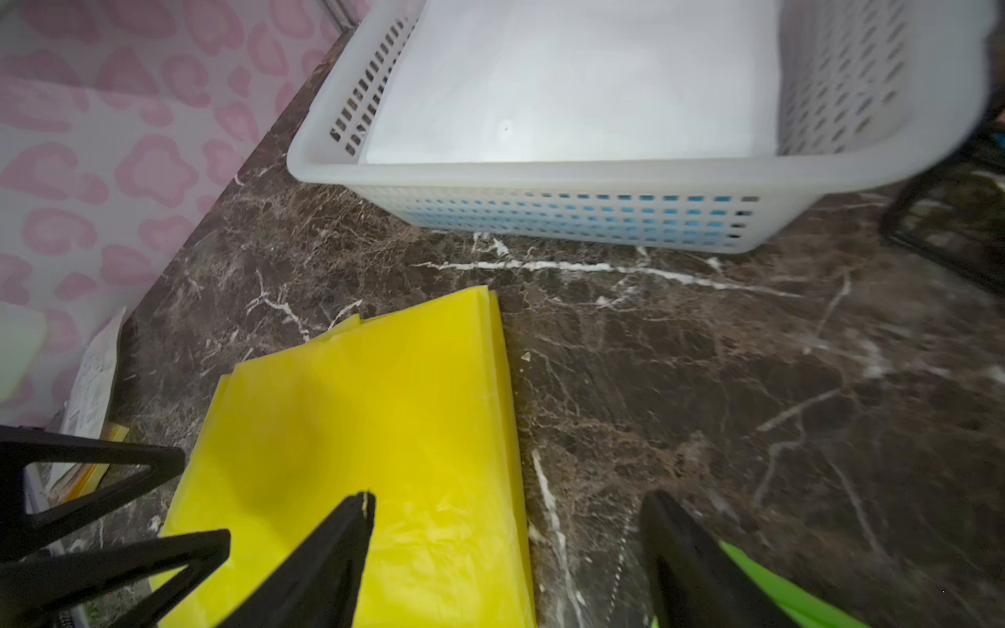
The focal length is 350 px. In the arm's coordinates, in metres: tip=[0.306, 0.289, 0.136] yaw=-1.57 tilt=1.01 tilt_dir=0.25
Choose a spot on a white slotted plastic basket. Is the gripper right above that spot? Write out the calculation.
White slotted plastic basket: pixel (884, 64)
Where the gripper would land: (578, 520)
Error right in the image ≈ 0.152 m
Error up in the image ≈ 0.150 m
Image right, in the arm's axes = (cos(yaw), sin(yaw)) = (cos(-1.57), sin(-1.57)) = (0.001, -1.000)
Image up, in the arm's axes = (-sin(yaw), cos(yaw)) = (1.000, 0.001)
Move = error right × image right + error up × image up = 0.152 × (0.001, -1.000) + 0.150 × (1.000, 0.001) = (0.150, -0.152) m
Target = tip + move = (0.306, 0.289) + (0.150, -0.152) = (0.456, 0.137) m
Length of the move = √(0.150² + (-0.152)²) = 0.214 m
Lined up (within 0.02 m)? 0.214 ≥ 0.02, so no
